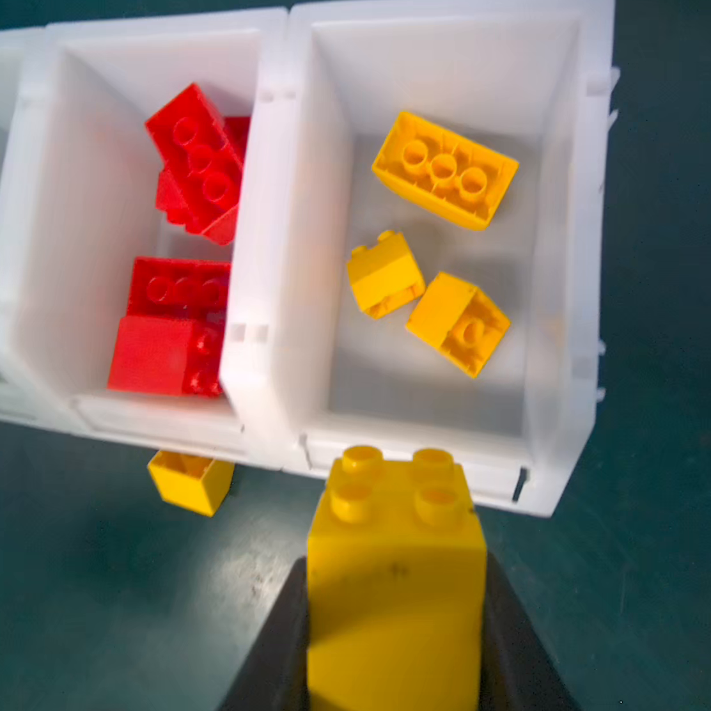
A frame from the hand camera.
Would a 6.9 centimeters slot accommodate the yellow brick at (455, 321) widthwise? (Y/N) Y
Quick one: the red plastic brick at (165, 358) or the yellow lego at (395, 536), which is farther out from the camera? The red plastic brick is the farther one.
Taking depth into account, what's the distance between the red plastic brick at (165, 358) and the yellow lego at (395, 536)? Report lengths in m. ~0.154 meters
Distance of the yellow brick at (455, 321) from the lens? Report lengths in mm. It's about 202 millimeters away.
